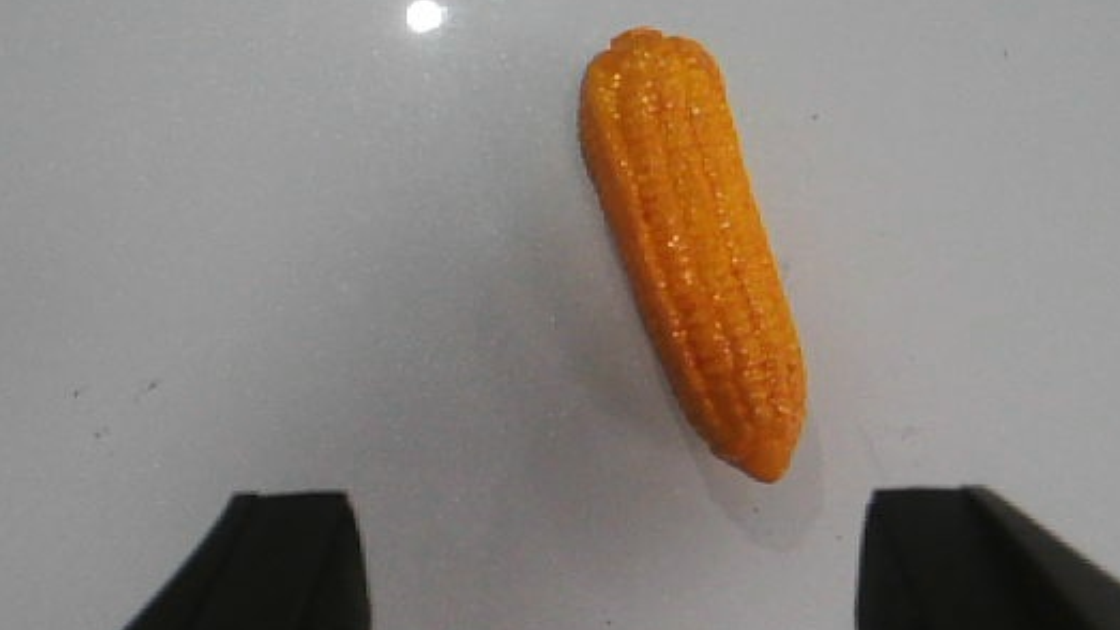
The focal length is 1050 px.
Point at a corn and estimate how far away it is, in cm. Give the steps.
Pixel: (694, 249)
Edge pixels: (627, 31), (760, 481)
Apparent size = √((760 - 627)² + (481 - 31)²) = 469 px
True size ≈ 13.7 cm
Distance = focal length · true size / apparent size = 1050 · 13.7 / 469 = 30.7 cm
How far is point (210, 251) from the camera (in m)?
0.340
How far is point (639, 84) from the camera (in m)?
0.305
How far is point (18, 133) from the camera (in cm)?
35.4
